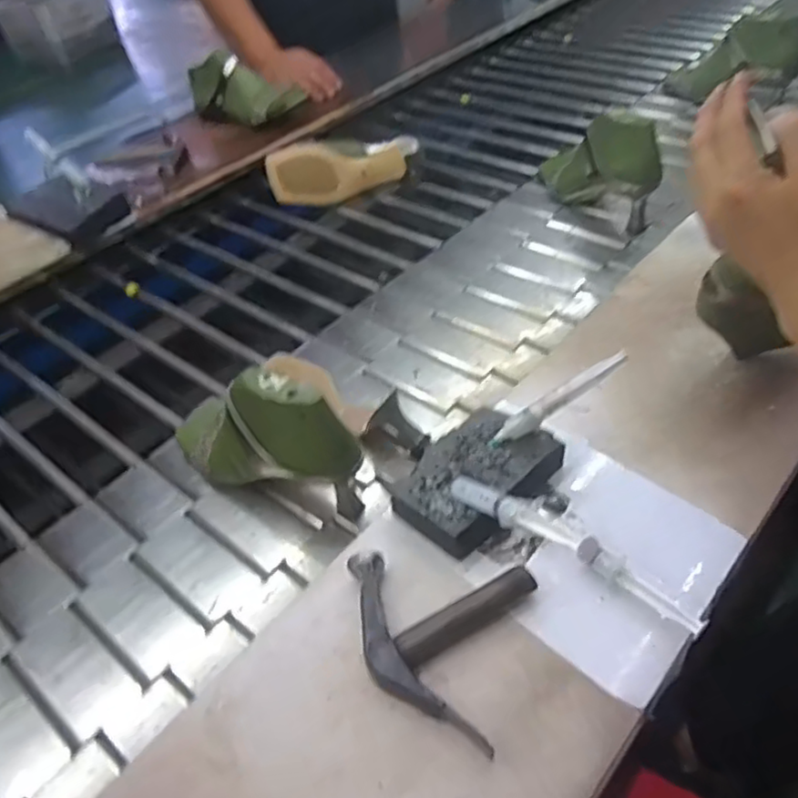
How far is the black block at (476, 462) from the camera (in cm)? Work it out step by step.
Edges: (426, 538), (547, 430)
Real span across the view ≈ 13.5 cm
Span in pixels = √((547 - 426)² + (538 - 430)²) = 162 px
Focal length ≈ 650 px
Distance = focal length · real span / span in pixels = 650 · 13.5 / 162 = 54.2 cm
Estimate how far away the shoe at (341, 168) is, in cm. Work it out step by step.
Edges: (264, 159), (416, 153)
Real span across the view ≈ 23.6 cm
Span in pixels = √((416 - 264)² + (159 - 153)²) = 152 px
Distance = focal length · real span / span in pixels = 650 · 23.6 / 152 = 100.9 cm
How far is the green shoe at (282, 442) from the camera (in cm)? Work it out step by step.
Edges: (175, 432), (363, 432)
Real span across the view ≈ 17.5 cm
Span in pixels = 363 - 175 = 188 px
Distance = focal length · real span / span in pixels = 650 · 17.5 / 188 = 60.5 cm
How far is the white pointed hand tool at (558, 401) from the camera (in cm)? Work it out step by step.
Edges: (492, 441), (626, 359)
Real span across the view ≈ 12.7 cm
Span in pixels = √((626 - 492)² + (441 - 359)²) = 157 px
Distance = focal length · real span / span in pixels = 650 · 12.7 / 157 = 52.6 cm
